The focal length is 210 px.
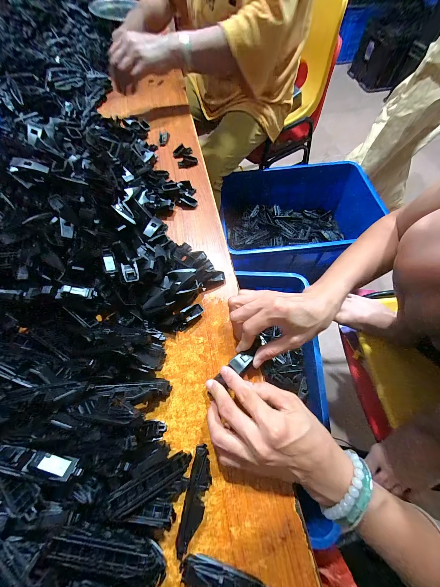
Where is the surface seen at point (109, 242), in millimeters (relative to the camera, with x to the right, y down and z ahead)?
(-158, -73, 305)

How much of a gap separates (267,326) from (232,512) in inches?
7.13

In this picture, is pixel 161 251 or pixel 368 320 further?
pixel 368 320

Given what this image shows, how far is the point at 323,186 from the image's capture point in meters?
0.937

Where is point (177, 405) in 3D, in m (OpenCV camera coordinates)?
(-0.049, 0.131, 0.249)

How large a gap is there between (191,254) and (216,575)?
13.23 inches

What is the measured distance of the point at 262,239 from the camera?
77.0cm

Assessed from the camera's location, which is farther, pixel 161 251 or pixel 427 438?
pixel 427 438

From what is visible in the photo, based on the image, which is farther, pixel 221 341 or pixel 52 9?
pixel 52 9

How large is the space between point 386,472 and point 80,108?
982 millimetres

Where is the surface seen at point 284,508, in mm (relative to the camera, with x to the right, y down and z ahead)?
(62, 204, 203)

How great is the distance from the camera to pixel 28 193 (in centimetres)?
29.1

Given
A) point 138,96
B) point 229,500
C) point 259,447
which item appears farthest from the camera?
point 138,96

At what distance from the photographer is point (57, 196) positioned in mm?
299

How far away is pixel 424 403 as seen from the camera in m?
0.378

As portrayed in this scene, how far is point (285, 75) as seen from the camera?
0.667 meters

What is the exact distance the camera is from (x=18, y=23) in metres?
0.751

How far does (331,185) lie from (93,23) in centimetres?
109.1

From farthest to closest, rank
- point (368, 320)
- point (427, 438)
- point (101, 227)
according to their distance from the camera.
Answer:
point (368, 320), point (427, 438), point (101, 227)

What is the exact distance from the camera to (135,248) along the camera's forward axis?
0.318 m

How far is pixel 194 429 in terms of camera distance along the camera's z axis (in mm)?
236

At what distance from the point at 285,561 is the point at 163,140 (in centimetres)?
66.5

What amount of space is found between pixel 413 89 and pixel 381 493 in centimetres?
113.4
